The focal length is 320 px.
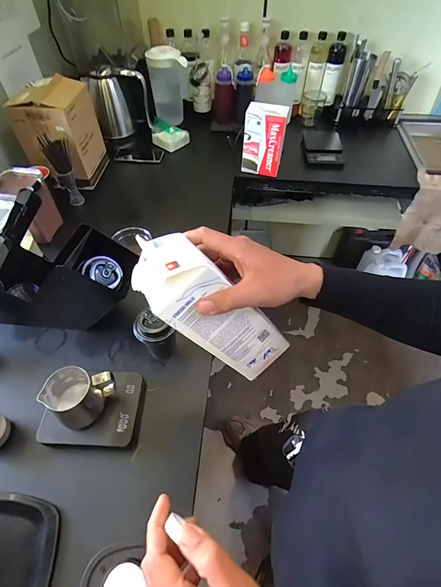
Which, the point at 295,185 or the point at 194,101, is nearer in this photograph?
the point at 295,185

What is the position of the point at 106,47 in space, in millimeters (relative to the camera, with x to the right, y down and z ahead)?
(-397, -859, 1060)

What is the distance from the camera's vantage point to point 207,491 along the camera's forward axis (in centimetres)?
128.1

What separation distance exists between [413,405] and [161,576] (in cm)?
24.0

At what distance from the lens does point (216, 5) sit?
0.953 m

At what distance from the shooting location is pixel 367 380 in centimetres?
163.0

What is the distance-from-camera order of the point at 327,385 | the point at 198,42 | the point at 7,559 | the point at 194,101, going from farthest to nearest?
the point at 327,385 > the point at 194,101 > the point at 198,42 > the point at 7,559

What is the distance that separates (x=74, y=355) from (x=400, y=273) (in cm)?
164.4

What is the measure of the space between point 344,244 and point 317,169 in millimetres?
965

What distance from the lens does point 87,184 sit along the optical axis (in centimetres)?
95.2

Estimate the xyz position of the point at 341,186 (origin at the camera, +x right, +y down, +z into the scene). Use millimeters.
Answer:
(405, -359, 1058)

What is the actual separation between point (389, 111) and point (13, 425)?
5.160 ft

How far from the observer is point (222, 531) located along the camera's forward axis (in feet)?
4.034

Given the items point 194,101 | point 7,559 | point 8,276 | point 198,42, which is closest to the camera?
point 7,559

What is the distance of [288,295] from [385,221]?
1110 mm

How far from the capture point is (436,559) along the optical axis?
0.692ft

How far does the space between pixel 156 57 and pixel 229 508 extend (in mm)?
1666

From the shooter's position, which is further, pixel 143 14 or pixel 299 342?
pixel 299 342

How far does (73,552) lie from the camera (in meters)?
0.488

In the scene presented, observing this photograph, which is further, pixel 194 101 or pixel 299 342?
pixel 299 342

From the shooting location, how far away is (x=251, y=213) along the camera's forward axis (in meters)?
1.281

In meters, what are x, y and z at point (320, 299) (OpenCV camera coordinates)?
(0.121, 0.006, 0.388)

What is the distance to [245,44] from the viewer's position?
1077 mm
